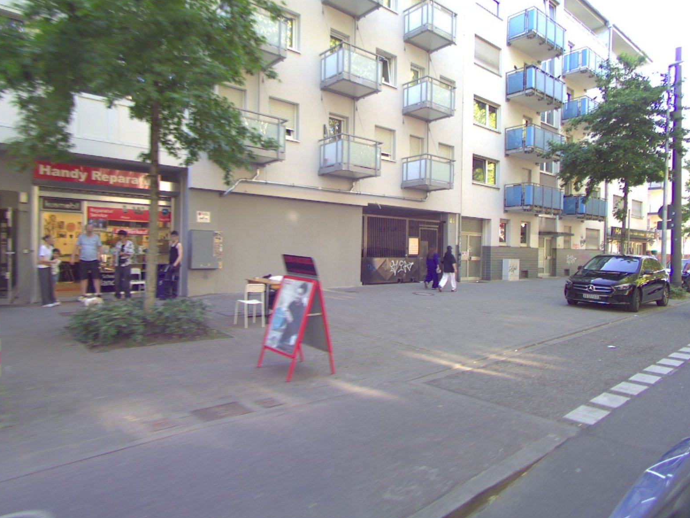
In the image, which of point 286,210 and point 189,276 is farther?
point 286,210

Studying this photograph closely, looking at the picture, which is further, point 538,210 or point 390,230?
point 538,210

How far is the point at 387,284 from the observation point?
662 inches

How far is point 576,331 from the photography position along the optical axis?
9.13 metres

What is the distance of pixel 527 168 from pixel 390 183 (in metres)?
11.5

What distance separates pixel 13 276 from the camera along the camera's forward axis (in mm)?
9517

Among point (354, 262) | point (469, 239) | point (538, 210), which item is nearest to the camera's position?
point (354, 262)

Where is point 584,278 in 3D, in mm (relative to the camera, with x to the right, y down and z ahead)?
(6865, 539, 13299)

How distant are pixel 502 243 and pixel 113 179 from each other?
1856 cm

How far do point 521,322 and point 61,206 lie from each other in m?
11.2

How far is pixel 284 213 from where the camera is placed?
547 inches

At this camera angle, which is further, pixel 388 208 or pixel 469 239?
pixel 469 239

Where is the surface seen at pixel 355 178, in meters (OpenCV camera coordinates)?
(0.35, -2.75, 15.55)

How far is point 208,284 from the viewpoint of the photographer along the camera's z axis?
1219 cm

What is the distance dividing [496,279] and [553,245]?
7.77 metres

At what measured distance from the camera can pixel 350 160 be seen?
13.8 m

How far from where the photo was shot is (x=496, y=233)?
2249 cm

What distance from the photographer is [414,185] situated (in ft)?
57.6

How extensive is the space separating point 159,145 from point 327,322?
4387mm

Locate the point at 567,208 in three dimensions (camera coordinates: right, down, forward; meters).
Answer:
(13.06, -2.90, 27.18)

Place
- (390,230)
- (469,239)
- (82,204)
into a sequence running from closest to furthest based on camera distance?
(82,204) < (469,239) < (390,230)

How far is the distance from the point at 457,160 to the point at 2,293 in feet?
56.2

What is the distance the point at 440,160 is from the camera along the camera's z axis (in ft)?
55.6
